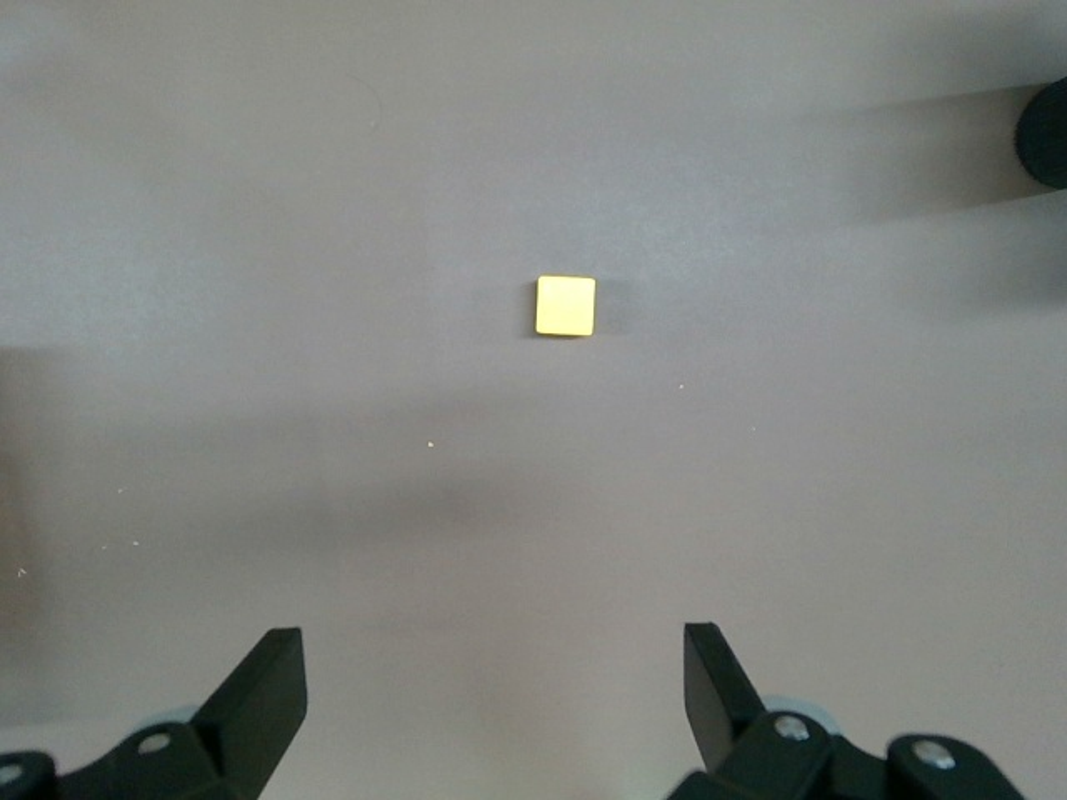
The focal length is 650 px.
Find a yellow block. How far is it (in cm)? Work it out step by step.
Pixel: (564, 295)
Edge pixels: (538, 304), (595, 307)
Size in pixels = √((595 - 538)² + (307 - 304)²) = 57 px
Physical size ≈ 4.9 cm
Depth = focal length × physical size / size in pixels = 650 × 4.9 / 57 = 55.9 cm
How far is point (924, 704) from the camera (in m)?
0.662
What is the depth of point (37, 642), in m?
0.660
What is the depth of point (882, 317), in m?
0.603
